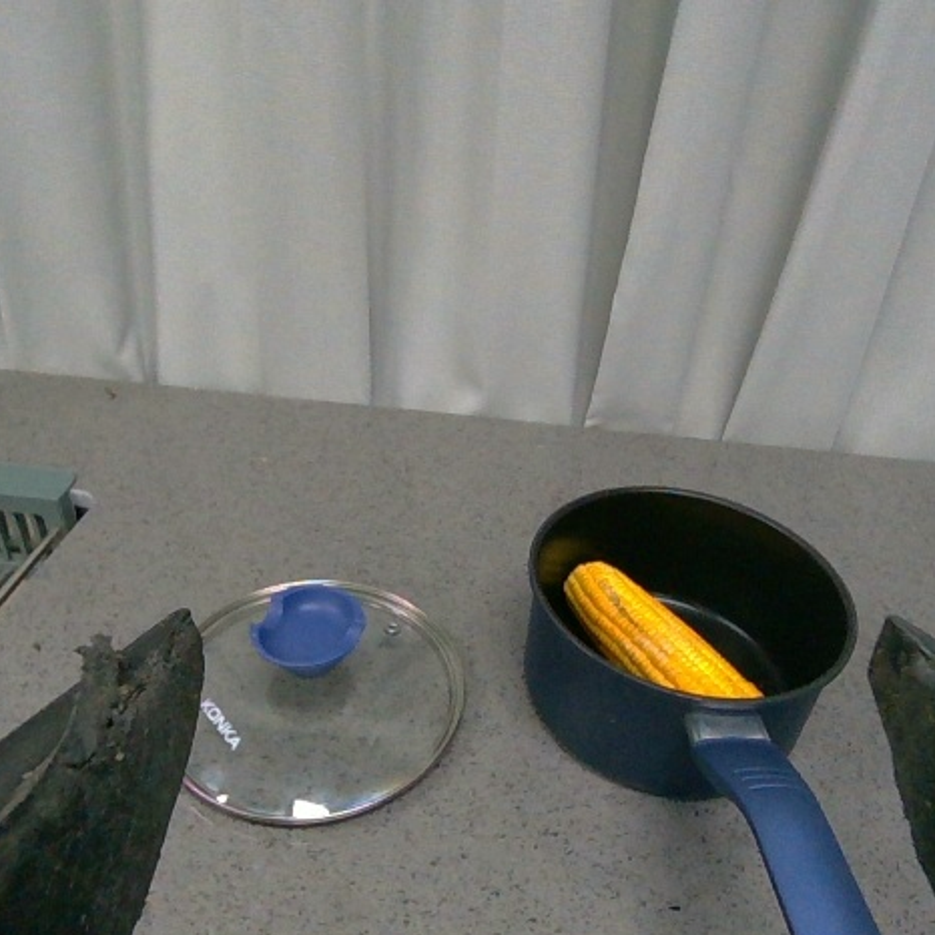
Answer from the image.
> In the end effector's frame, what displacement reaches the lid located at (293, 747)?
Left 0.09m, down 0.26m and forward 0.22m
> To aim at the pot handle located at (825, 911), where should the TCP go, across and up or down?
Right 0.11m and down 0.18m
> Tell me the along-axis distance from the gripper's tips to the pot handle located at (825, 911).
Approximately 0.07m
